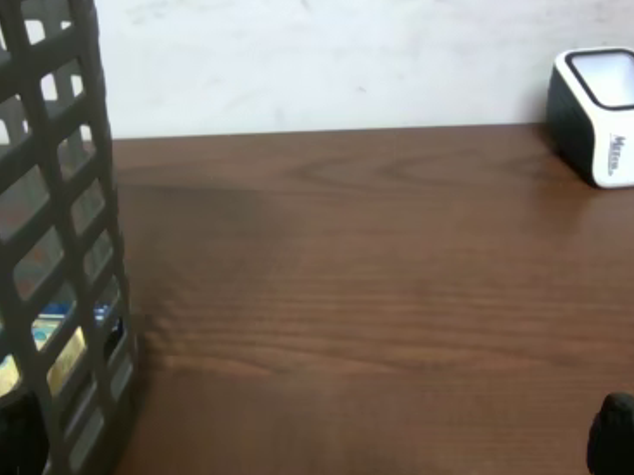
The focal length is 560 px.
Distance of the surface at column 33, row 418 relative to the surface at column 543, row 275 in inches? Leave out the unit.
13.9
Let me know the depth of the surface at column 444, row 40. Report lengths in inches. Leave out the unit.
21.8
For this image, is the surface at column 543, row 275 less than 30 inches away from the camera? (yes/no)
Yes
